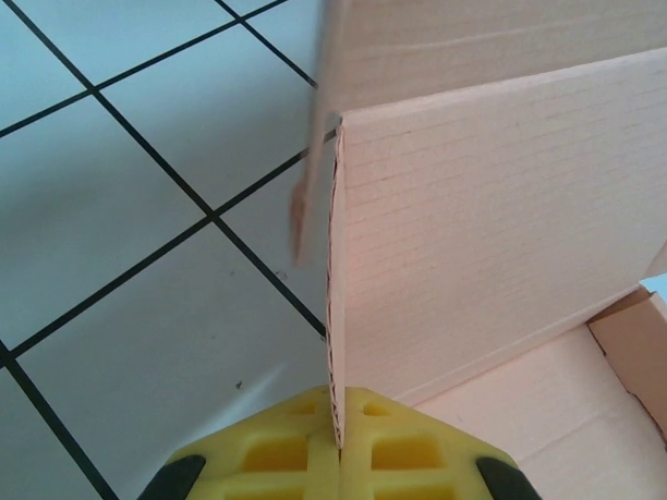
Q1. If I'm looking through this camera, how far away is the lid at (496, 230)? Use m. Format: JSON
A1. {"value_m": 0.105}

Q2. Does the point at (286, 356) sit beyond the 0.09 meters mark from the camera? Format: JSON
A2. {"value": true}

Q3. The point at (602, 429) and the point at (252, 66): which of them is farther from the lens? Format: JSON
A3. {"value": "point at (252, 66)"}

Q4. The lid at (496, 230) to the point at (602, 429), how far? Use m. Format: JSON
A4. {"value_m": 0.139}

